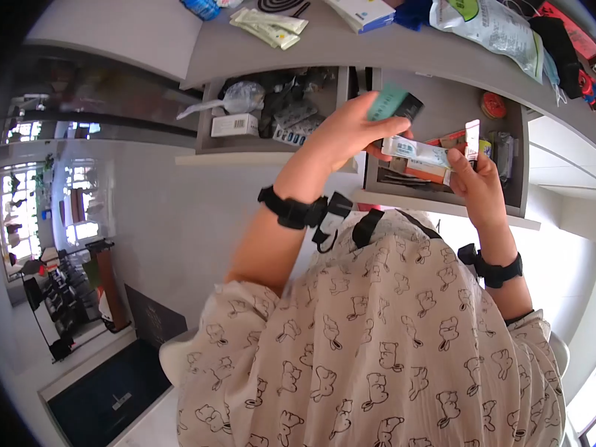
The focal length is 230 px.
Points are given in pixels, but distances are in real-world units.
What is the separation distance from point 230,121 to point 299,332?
0.445 metres

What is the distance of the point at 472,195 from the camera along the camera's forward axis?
0.216 m

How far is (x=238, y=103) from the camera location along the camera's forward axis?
42.8 centimetres

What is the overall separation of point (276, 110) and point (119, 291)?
2.816m

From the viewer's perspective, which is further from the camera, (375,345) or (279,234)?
(279,234)

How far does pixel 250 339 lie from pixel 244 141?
0.427 meters

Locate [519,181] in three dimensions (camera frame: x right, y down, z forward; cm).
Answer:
(42.9, -8.9, 28.0)

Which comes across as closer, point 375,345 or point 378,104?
point 375,345

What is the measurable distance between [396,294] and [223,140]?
474mm

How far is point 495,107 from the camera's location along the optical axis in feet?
1.003

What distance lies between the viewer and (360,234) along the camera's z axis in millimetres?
353

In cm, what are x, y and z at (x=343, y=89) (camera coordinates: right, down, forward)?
(7.8, -24.5, 35.9)

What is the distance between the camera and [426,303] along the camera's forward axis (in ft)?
0.656

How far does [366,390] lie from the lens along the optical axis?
129 millimetres

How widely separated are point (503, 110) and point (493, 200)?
324mm

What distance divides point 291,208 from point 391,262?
0.431ft

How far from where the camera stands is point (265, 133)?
0.489 metres

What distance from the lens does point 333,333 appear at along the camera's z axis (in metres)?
0.187

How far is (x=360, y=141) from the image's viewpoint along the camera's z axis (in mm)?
227

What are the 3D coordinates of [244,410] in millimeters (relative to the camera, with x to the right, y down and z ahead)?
(-42, 134, 121)
